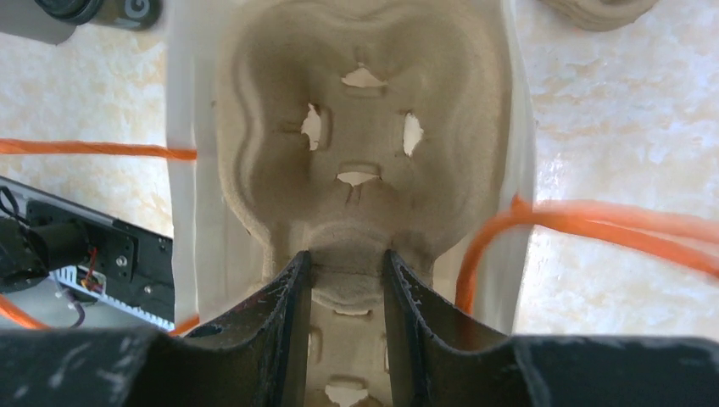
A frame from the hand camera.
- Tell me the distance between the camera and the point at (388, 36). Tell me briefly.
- Roughly 13.0 centimeters from the viewpoint.
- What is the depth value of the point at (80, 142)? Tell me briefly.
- Roughly 50.4 centimeters.
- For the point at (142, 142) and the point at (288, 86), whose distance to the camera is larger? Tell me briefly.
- Looks like the point at (142, 142).
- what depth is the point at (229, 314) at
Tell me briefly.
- About 8.4 centimeters from the camera.
